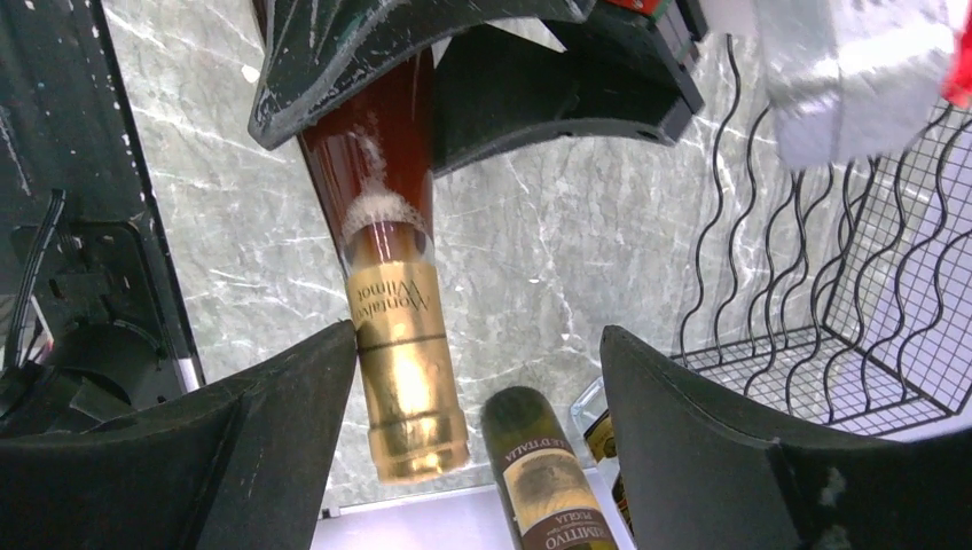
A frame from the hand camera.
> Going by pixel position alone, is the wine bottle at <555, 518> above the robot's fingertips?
No.
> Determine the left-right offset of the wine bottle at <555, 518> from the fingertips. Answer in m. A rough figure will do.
Should be 0.05 m right.
